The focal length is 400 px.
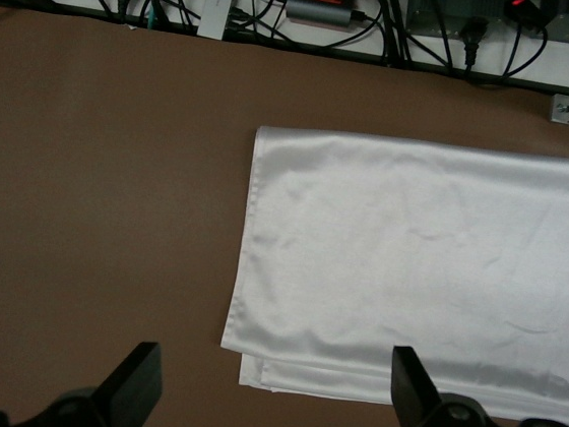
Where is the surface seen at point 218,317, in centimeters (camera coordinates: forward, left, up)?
(54.7, 9.0, -14.4)

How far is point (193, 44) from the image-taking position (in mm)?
590

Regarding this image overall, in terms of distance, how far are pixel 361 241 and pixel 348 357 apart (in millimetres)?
156

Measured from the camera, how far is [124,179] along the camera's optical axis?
0.575 metres

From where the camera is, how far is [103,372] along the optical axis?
55.0 centimetres

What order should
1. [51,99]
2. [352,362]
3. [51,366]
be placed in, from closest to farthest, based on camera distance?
[352,362] → [51,366] → [51,99]

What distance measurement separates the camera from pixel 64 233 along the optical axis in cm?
57.3

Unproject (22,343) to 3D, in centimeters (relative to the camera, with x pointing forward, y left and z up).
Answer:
(56.1, 36.4, -18.1)

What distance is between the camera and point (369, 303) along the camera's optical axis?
0.530 metres

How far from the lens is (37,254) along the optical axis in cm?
57.2

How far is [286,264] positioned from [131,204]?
23.7 centimetres

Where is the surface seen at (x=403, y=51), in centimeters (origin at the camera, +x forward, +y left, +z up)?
(56.6, -17.5, 23.6)

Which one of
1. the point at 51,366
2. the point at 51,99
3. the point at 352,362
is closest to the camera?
the point at 352,362

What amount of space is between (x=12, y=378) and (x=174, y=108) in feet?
1.440

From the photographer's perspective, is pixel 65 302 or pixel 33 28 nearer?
pixel 65 302

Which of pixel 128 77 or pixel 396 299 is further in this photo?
pixel 128 77

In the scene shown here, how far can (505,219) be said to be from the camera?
529 mm

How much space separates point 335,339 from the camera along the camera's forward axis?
0.525 metres

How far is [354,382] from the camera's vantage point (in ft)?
1.698

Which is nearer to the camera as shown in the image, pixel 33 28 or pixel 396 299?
pixel 396 299

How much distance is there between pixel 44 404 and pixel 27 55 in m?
0.505

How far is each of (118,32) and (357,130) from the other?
38.8cm

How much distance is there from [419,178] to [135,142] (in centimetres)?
40.8
